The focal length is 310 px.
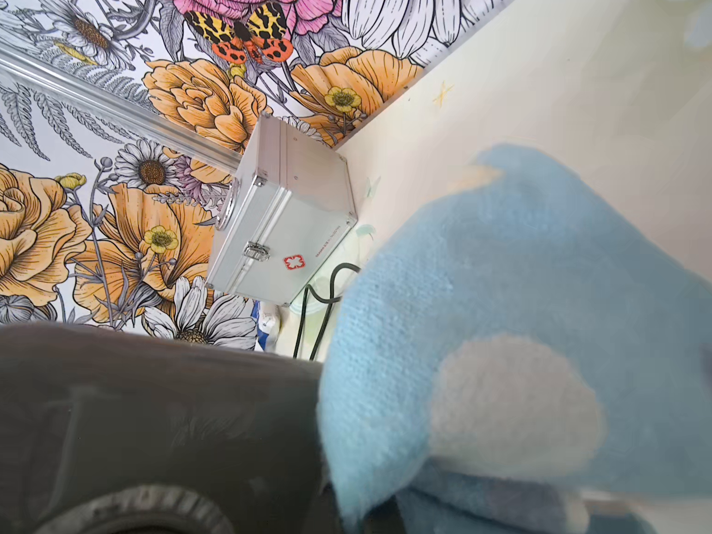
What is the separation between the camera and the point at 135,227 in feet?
2.163

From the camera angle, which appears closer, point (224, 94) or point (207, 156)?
point (224, 94)

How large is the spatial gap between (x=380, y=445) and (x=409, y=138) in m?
0.417

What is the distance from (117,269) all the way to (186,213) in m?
0.176

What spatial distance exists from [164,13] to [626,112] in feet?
1.898

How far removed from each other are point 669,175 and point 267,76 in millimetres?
543

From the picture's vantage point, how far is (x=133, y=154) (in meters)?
0.672

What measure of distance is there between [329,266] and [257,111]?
33.7 centimetres

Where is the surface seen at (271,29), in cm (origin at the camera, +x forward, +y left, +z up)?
(45.6, 12.2, 31.8)

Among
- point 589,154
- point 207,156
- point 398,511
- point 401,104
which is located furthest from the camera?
point 207,156

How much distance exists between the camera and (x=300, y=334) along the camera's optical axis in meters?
0.543

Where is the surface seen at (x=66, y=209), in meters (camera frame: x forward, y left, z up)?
(0.603, 0.567, 0.105)

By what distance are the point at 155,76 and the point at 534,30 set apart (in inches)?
24.10

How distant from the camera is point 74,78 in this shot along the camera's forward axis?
613 mm

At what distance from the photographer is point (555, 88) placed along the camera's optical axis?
27.2 cm

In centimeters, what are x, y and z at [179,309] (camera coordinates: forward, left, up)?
(68.7, 39.6, -9.1)

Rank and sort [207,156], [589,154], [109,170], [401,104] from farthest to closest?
[207,156]
[109,170]
[401,104]
[589,154]

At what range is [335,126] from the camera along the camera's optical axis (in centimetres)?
61.8

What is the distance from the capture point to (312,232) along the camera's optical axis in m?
0.487

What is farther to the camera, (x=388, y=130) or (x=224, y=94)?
(x=224, y=94)

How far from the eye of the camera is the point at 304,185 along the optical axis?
442 mm

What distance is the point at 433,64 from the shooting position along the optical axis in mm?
447
